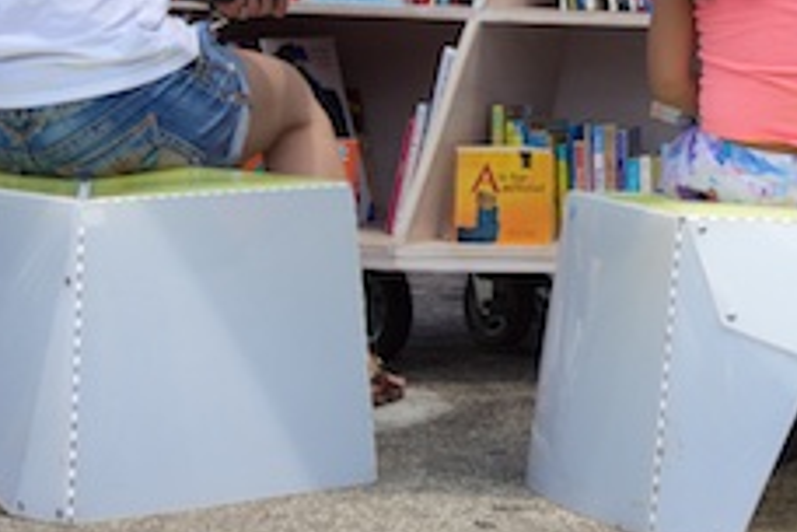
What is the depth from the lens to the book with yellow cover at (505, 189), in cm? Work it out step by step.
Edge pixels: (452, 195), (559, 196)
Actual span across the view: about 24.8 cm
Span in the image = sqrt((559 - 452)^2 + (196 - 195)^2) = 107 px
Focal length: about 2880 px
Depth = focal length * actual span / span in the image = 2880 * 24.8 / 107 = 667.5 cm
